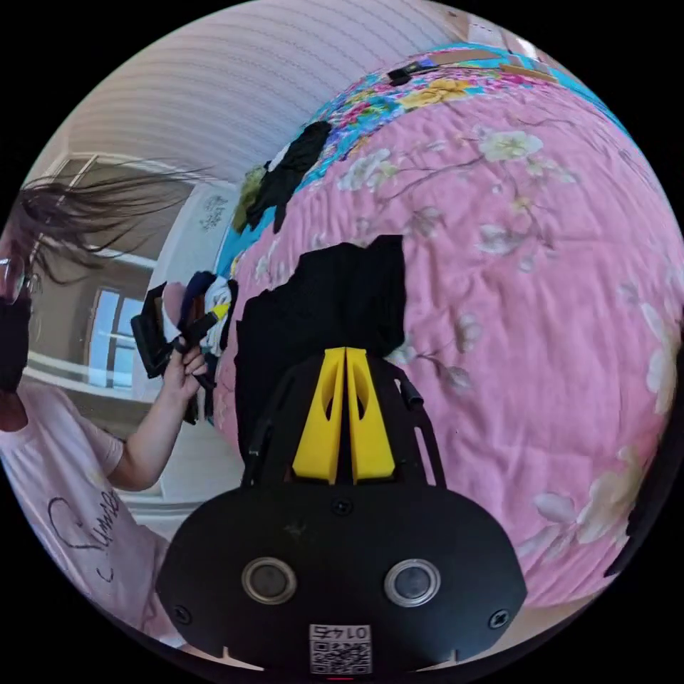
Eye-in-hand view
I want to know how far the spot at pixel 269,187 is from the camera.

~71.6 cm

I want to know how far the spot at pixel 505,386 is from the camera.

~14.1 cm

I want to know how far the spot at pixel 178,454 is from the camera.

~114.7 cm

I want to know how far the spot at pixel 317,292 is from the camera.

~34.1 cm

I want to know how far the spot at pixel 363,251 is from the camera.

~28.8 cm

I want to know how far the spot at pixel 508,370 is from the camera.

~14.2 cm

